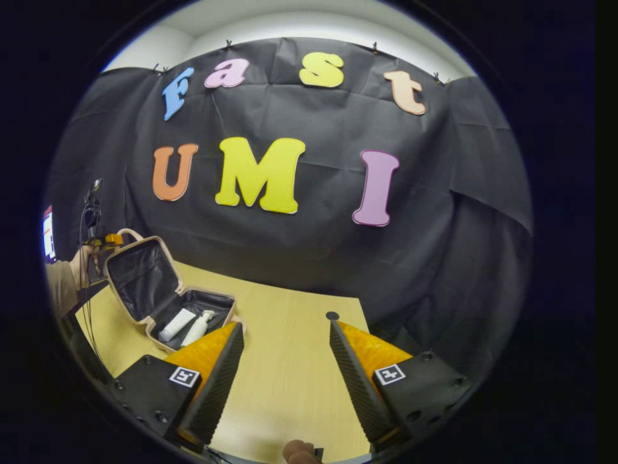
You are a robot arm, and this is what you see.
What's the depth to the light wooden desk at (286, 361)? 497 mm.
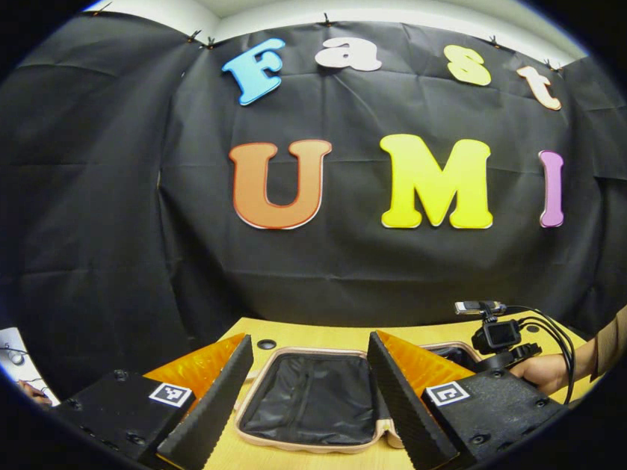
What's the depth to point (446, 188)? 564 mm.
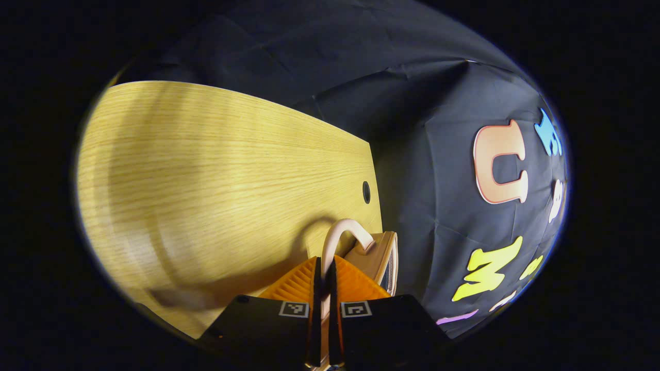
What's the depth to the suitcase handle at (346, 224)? 156 mm.
